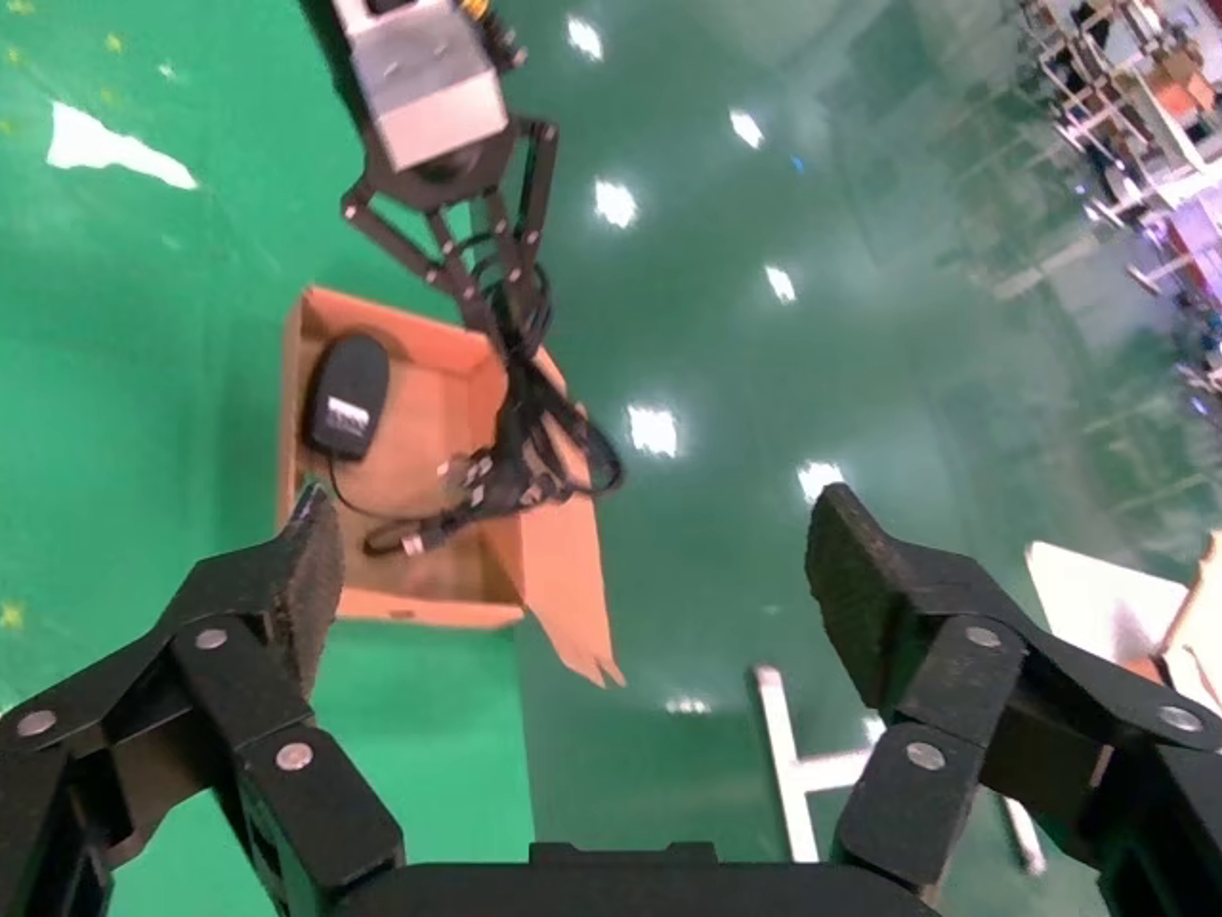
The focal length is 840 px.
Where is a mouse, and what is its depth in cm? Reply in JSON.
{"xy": [348, 398], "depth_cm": 64.7}
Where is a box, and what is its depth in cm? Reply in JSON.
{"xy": [438, 595], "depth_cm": 66.9}
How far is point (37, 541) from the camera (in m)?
0.512
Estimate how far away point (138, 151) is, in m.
0.673
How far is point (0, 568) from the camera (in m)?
0.495
